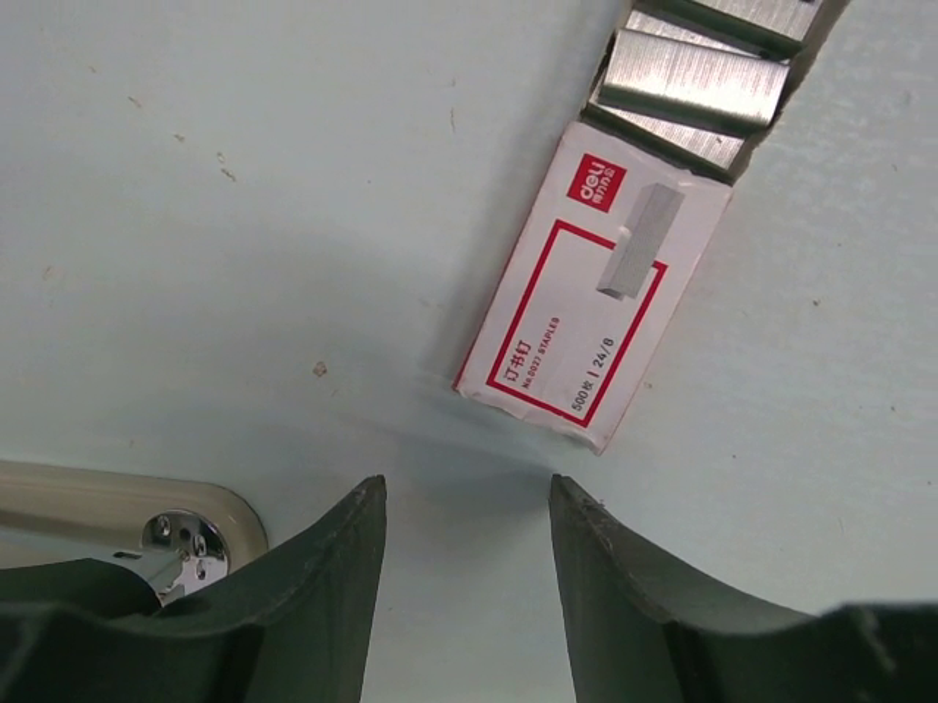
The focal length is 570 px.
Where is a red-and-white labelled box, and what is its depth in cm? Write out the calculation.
Pixel: (562, 352)
Endpoints: (534, 423), (651, 156)
Size in the image = √((651 - 534)² + (423 - 156)²) = 292 px
Real size ≈ 6.4 cm
Depth = focal length · real size / size in the image = 570 · 6.4 / 292 = 12.5 cm
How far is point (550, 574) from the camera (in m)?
0.163
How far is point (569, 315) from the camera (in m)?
0.127
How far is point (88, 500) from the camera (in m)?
0.174
